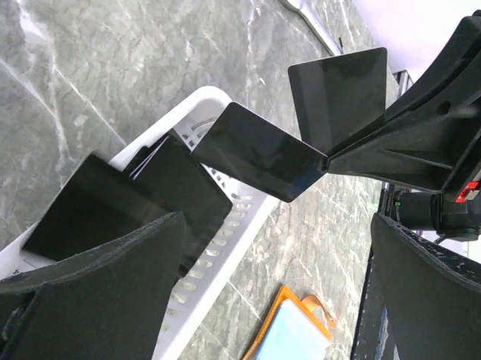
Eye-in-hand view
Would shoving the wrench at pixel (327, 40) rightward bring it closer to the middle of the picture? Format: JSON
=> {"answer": "no"}
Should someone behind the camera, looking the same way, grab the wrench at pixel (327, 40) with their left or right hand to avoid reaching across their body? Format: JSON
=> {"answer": "right"}
